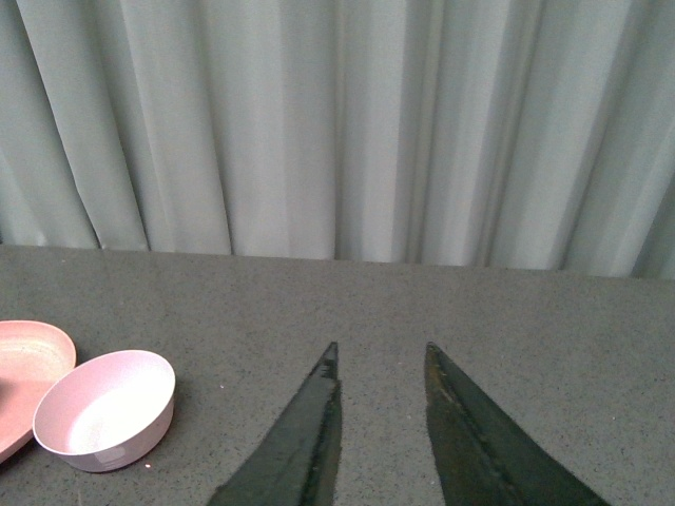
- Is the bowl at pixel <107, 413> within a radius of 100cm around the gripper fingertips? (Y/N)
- Y
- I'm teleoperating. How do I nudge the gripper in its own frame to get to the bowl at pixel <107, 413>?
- left: 24.2cm, down: 27.7cm, forward: 20.9cm
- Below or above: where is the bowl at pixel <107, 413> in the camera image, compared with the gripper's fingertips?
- below
